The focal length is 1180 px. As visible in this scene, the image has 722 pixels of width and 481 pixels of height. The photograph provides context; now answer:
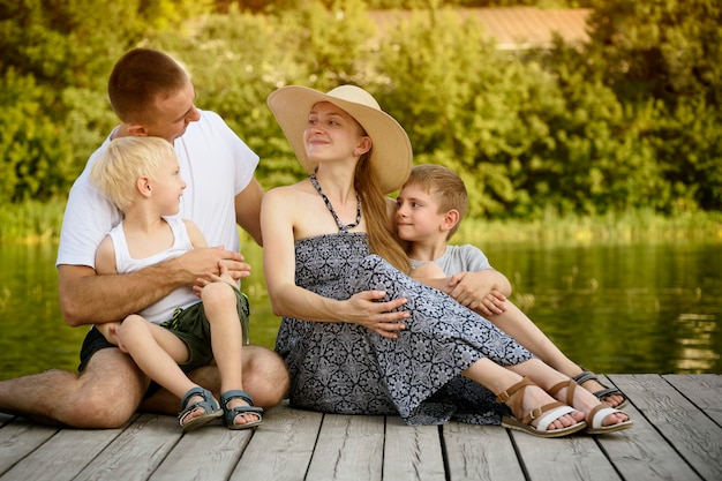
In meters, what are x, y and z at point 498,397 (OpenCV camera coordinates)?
(0.40, 0.46, 3.43)

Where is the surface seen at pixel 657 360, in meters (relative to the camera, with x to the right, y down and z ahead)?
(1.90, 0.77, 7.56)

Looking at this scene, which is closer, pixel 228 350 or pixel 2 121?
pixel 228 350

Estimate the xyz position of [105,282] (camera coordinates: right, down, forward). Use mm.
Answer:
(-788, 128, 3637)

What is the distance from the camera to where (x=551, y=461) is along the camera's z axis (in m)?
3.06

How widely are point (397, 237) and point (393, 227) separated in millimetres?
41

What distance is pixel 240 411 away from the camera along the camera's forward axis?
11.3ft

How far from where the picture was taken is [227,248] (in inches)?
165

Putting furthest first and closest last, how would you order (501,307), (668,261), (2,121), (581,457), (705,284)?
(2,121) > (668,261) > (705,284) > (501,307) > (581,457)

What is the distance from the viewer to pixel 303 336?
379cm

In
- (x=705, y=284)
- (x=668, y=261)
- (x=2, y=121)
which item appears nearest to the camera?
(x=705, y=284)

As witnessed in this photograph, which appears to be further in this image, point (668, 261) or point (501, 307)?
point (668, 261)

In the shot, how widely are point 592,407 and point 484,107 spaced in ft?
66.6

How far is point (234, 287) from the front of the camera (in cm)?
375

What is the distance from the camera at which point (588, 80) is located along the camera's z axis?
80.2 feet

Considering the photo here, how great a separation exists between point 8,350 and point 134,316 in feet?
15.6

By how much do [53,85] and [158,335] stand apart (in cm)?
2281

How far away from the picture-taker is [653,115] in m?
24.0

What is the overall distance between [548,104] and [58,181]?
964cm

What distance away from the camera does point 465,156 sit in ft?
76.3

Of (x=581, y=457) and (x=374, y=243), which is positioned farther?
(x=374, y=243)

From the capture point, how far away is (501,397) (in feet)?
11.2

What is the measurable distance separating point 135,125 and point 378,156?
0.82m
